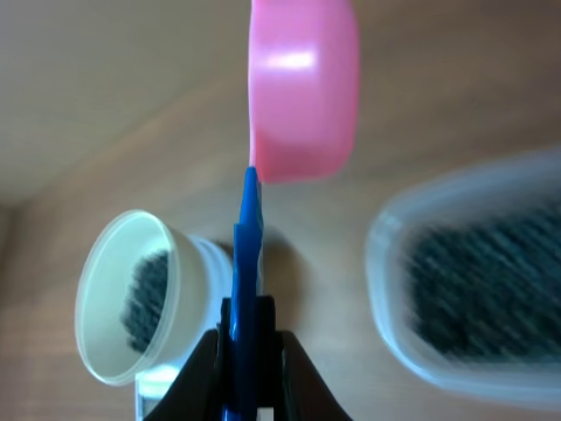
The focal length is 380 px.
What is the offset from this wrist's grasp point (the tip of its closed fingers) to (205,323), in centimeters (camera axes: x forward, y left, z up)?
(27.3, 6.7, -7.6)

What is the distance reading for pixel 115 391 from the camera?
1.611 feet

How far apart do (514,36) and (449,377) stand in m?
0.265

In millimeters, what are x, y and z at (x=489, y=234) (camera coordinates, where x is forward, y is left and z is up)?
(259, -137, -16)

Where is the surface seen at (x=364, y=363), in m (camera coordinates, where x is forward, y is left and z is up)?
(0.311, -0.067, -0.123)

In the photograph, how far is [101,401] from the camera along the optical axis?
0.504 m

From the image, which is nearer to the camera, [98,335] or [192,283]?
[192,283]

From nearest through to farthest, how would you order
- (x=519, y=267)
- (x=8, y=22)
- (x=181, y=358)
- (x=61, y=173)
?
(x=519, y=267) < (x=181, y=358) < (x=8, y=22) < (x=61, y=173)

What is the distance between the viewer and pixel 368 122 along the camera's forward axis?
1.215 feet

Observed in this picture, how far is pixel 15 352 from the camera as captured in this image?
711mm

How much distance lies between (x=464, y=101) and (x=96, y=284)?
1.361 ft

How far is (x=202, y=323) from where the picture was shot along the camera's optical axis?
36.3 centimetres

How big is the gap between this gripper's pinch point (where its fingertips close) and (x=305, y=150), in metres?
0.065

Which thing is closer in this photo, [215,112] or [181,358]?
[181,358]

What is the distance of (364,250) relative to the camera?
1.108ft

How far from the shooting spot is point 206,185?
0.492 m

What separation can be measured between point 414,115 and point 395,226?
0.137m

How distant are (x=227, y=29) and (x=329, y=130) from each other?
0.416 meters

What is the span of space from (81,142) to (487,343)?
711 millimetres

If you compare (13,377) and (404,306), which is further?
(13,377)

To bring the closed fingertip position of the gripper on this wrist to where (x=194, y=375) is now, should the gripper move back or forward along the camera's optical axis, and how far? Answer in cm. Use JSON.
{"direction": "back", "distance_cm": 2.7}

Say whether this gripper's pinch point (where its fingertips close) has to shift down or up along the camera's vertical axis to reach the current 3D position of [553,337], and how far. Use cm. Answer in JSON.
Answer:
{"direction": "down", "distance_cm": 3.6}

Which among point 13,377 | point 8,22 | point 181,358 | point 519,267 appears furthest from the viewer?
point 13,377

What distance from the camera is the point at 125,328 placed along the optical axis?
0.422 m

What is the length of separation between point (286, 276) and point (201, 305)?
3.46 inches

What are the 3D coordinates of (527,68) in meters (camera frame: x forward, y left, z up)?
(0.300, -0.187, 0.108)

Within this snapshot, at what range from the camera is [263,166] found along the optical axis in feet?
0.423
